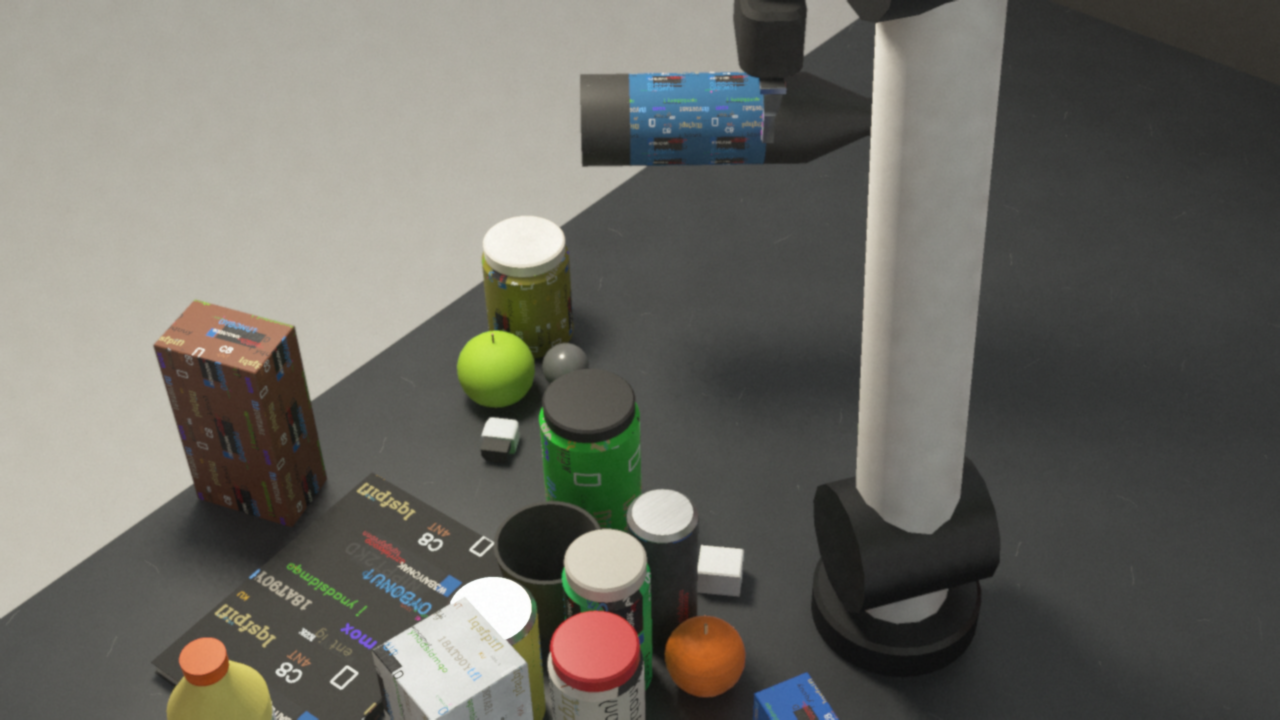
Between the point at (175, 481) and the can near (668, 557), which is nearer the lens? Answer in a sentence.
The can near (668, 557) is the nearer one.
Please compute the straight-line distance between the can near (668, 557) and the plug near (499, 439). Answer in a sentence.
My estimate is 0.28 m.
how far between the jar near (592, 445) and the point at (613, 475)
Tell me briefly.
Close to 0.04 m.
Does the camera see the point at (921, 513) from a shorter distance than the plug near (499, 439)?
yes
